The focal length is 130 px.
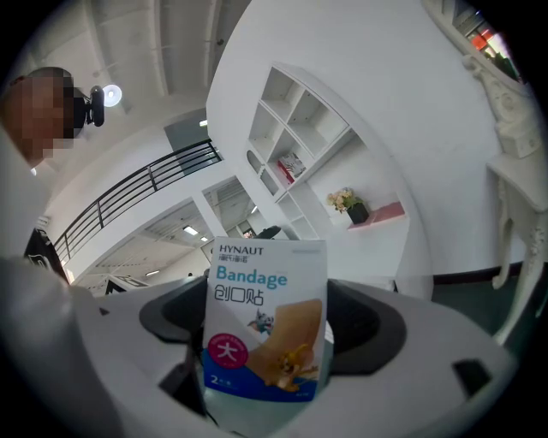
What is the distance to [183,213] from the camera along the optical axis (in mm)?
2890

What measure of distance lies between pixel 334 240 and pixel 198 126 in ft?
15.651

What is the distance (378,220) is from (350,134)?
0.510 metres

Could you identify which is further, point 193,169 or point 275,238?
point 193,169

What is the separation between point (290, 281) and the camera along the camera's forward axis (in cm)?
8.8

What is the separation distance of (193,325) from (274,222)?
2.135m

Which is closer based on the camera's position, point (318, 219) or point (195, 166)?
point (318, 219)

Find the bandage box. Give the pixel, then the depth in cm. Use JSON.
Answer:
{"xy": [263, 321], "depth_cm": 7.9}

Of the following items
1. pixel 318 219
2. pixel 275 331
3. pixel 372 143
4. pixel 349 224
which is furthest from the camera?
pixel 318 219

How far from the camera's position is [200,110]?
2.860 m

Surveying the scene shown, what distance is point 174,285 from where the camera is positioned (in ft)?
0.225

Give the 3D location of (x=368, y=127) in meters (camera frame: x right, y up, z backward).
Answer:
(0.554, 0.514, -0.531)

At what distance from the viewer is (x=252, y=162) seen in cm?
132.4

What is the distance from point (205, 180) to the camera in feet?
7.727

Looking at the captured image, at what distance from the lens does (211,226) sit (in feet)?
7.208

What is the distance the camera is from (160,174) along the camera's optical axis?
87.72 inches

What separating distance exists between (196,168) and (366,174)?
10.095 ft

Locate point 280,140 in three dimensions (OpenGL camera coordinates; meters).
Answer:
(0.079, 0.591, -0.883)
